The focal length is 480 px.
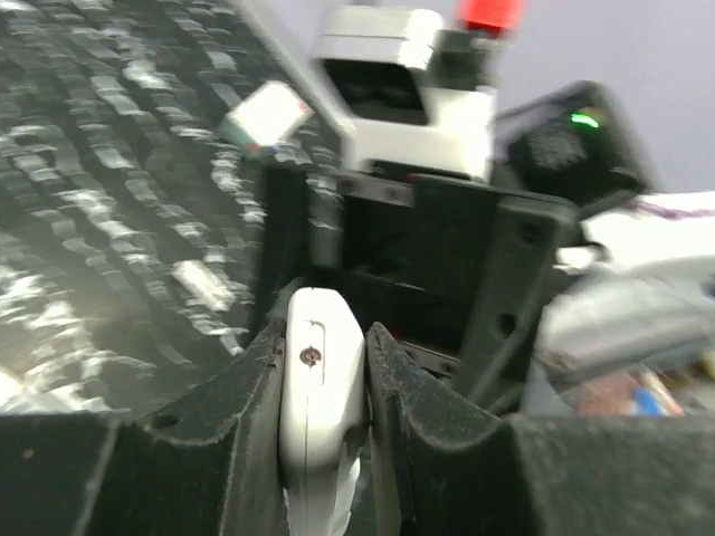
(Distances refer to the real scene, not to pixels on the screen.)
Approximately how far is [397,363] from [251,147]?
1.747ft

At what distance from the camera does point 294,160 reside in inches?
25.87

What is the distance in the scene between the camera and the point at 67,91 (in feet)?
1.567

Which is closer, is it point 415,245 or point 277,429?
point 277,429

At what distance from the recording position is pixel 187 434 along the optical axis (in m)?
0.067

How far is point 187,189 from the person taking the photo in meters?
0.523

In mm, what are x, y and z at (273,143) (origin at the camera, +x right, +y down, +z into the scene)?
(-106, -155, 600)

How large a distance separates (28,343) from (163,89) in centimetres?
33.6

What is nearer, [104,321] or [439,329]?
[439,329]

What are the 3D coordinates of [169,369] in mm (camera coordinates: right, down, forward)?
(-171, 92, 429)

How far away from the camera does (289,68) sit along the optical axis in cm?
74.2

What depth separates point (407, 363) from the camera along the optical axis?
0.357 feet

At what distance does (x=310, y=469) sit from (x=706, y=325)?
453mm

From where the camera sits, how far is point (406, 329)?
0.763 ft

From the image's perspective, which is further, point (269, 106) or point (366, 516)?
point (269, 106)

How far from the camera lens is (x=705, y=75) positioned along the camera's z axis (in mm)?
565

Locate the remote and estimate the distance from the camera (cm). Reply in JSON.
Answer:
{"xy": [322, 391], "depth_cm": 10.9}

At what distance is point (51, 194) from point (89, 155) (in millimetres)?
61
